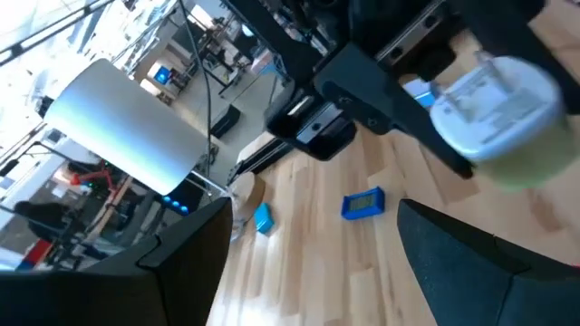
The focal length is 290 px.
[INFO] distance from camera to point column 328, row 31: 15.6 centimeters
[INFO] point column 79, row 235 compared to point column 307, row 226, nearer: point column 307, row 226
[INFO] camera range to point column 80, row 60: 316.0 centimeters
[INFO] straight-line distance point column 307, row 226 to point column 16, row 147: 348.1 centimeters
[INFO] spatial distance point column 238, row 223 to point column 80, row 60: 356.3 centimeters
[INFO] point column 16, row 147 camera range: 275.5 centimeters
